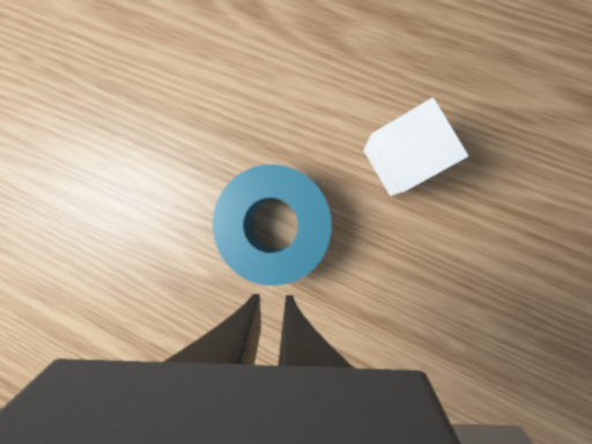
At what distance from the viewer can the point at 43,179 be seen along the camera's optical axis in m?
0.189

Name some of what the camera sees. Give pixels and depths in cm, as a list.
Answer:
- cube (413,148): 12.3 cm

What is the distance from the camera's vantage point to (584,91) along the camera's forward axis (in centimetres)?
14.0

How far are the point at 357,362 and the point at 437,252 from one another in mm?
84

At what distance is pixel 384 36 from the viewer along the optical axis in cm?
15.3

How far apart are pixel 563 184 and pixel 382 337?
13.3cm

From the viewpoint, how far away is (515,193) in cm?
14.6

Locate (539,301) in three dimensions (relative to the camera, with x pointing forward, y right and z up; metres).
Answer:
(0.146, 0.138, -0.045)

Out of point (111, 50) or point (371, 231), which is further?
point (111, 50)

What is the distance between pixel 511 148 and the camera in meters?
0.145

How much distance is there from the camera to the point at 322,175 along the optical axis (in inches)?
6.32

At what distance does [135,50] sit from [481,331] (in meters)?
0.284

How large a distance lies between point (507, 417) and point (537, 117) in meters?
0.173

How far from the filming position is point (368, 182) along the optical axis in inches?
6.17

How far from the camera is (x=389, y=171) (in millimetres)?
131

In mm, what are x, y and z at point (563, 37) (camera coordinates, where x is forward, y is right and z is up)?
(140, 146, 101)

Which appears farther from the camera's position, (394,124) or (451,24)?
(451,24)
